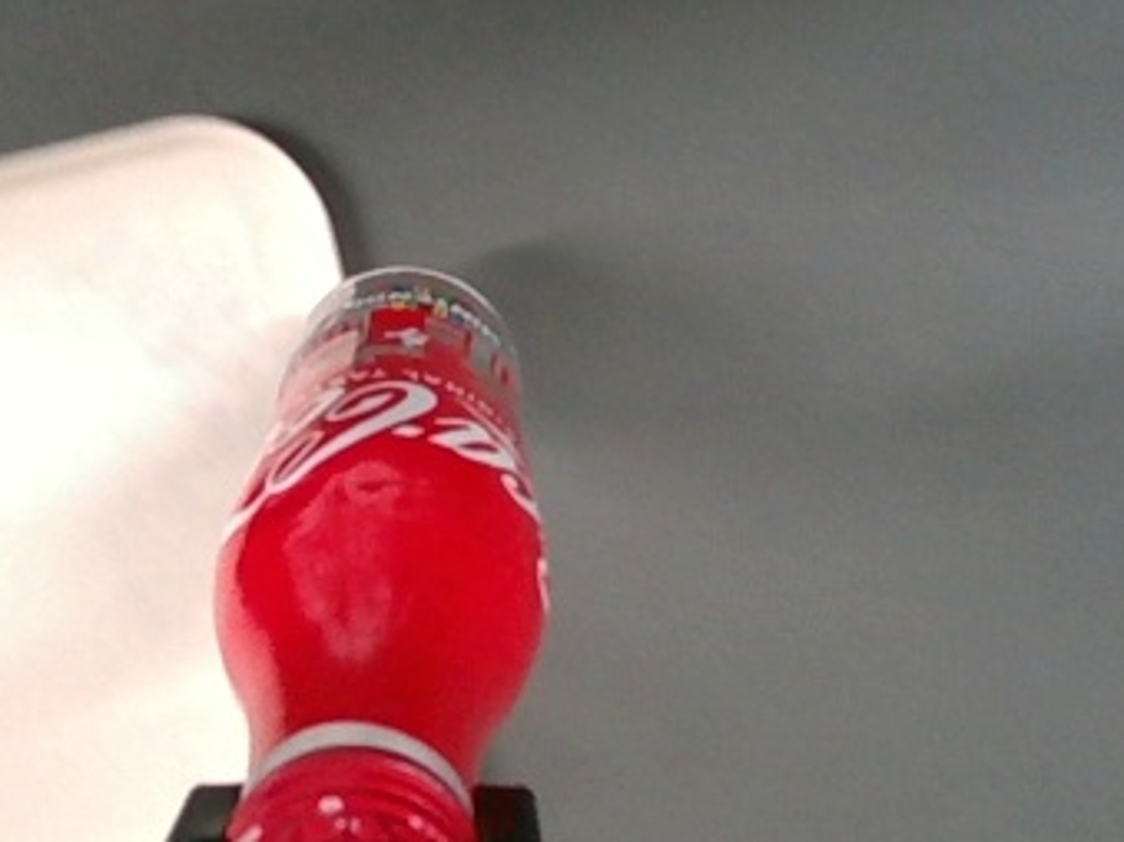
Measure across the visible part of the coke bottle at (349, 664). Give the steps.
Physical size ≈ 4.2 cm
Opposite edges: (223, 664), (532, 664)
Size in the image = 532 - 223 = 309 px
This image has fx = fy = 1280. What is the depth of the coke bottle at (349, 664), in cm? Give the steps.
Depth = focal length · physical size / size in the image = 1280 · 4.2 / 309 = 17.4 cm
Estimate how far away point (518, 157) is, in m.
0.33
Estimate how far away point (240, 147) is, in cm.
32.8
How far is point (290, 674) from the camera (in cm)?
15.8
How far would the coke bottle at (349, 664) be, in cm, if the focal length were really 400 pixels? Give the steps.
Depth = focal length · physical size / size in the image = 400 · 4.2 / 309 = 5.4 cm
